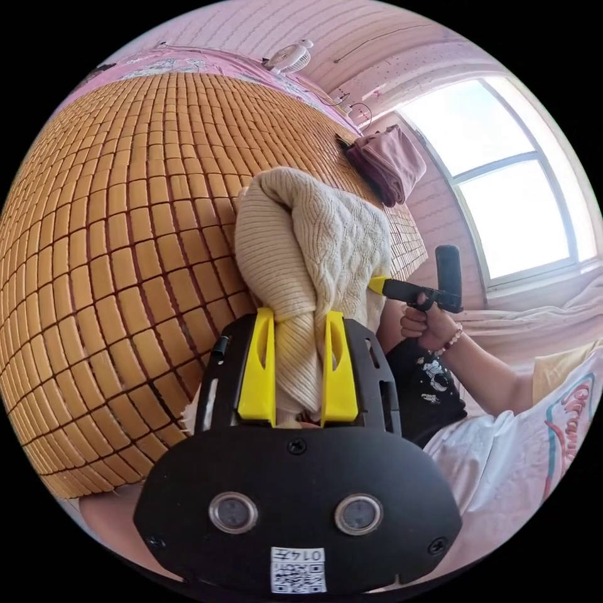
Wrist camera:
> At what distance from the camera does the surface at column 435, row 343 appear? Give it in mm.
245
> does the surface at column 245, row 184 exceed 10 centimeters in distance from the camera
Yes.
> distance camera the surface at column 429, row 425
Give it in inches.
8.1
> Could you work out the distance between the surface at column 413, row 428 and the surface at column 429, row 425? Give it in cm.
2.9
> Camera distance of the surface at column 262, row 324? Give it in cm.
10.3
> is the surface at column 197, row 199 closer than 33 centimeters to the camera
Yes.
